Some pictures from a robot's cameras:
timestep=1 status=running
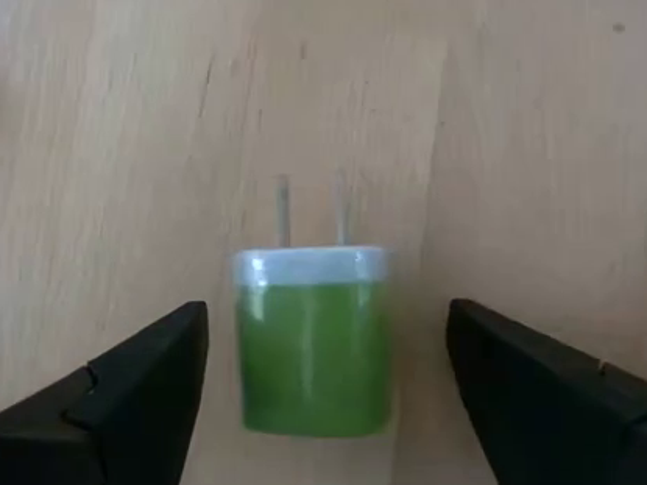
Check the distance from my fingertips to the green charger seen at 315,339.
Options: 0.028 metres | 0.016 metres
0.016 metres
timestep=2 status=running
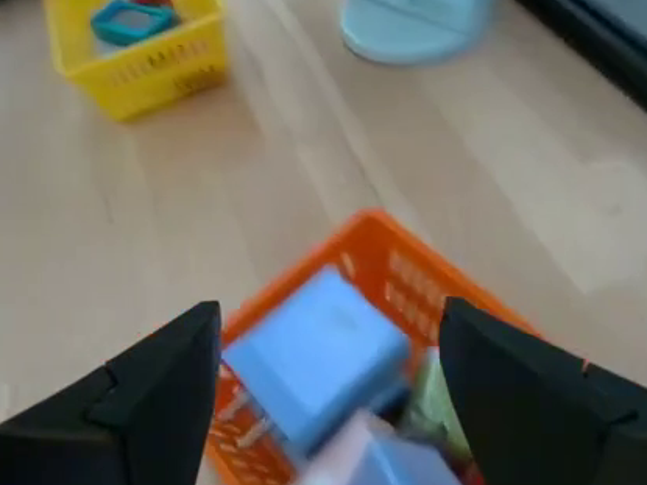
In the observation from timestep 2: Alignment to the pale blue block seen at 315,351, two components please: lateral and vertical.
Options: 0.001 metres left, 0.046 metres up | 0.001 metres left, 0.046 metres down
0.001 metres left, 0.046 metres down
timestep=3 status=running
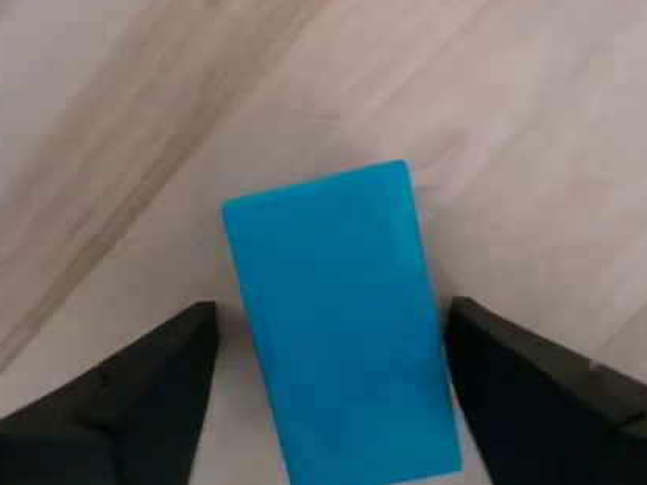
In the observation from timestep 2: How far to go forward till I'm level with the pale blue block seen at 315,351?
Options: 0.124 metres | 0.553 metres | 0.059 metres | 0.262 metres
0.059 metres
